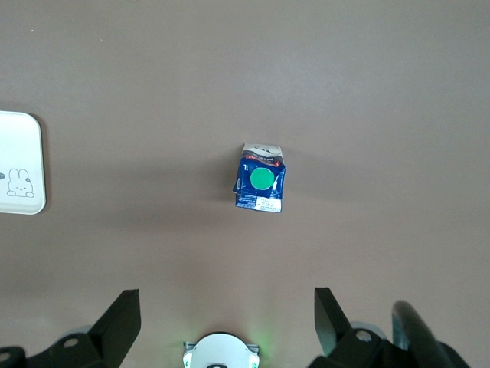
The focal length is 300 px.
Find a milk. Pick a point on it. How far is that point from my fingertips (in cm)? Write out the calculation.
Where the fingertips would meet: at (227, 293), depth ≈ 16.4 cm
Milk: at (259, 180), depth ≈ 43.6 cm
Ahead = object depth - fingertip depth = 43.6 - 16.4 = 27.2 cm
Right of the fingertips ≈ 3.0 cm
Down from the fingertips ≈ -6.7 cm
Straight-line distance = √(ahead² + right² + down²) = √(27.2² + 3.0² + (-6.7)²) = 28.2 cm
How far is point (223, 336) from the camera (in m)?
0.716
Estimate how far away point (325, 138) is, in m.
0.620
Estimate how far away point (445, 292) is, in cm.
69.5
